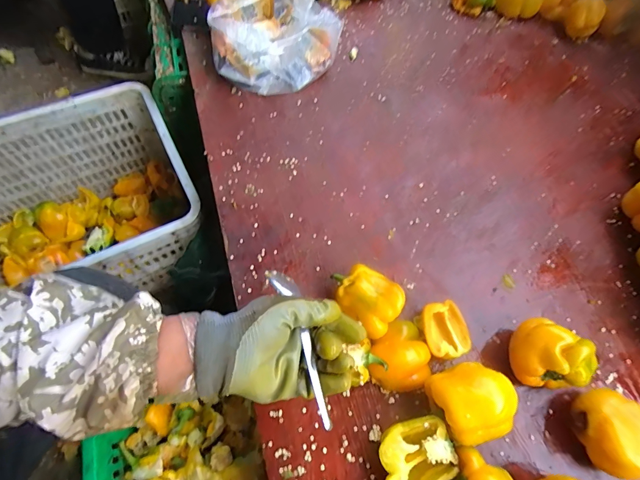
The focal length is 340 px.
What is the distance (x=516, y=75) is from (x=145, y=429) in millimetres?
911

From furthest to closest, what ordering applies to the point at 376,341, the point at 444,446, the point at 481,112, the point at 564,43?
1. the point at 564,43
2. the point at 481,112
3. the point at 376,341
4. the point at 444,446

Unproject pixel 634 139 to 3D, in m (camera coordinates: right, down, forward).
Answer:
(0.545, -0.175, 0.626)

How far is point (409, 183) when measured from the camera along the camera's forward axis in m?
0.552

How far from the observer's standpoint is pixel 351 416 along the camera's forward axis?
406mm

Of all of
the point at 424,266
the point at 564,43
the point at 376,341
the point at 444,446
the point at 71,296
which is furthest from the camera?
the point at 564,43

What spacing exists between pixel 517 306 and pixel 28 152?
92.5 cm

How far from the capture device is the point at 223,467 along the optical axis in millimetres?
462

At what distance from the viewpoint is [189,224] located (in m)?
0.563

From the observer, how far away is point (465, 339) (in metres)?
0.443

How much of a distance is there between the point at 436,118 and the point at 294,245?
0.360 meters

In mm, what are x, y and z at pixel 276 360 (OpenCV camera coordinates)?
(-39, 106, 301)

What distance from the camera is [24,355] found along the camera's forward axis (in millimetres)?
229

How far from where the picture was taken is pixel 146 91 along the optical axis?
0.666 meters

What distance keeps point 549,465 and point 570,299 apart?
20.9 cm

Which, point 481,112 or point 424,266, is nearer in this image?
point 424,266

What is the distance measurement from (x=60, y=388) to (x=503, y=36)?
0.937 metres

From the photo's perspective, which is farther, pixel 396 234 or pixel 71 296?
pixel 396 234

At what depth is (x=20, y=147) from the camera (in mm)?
648

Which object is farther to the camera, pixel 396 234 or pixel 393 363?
pixel 396 234

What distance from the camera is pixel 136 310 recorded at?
258mm

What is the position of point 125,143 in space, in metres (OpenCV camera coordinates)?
(-0.468, -0.234, 0.795)

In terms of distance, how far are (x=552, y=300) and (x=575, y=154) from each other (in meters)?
0.291
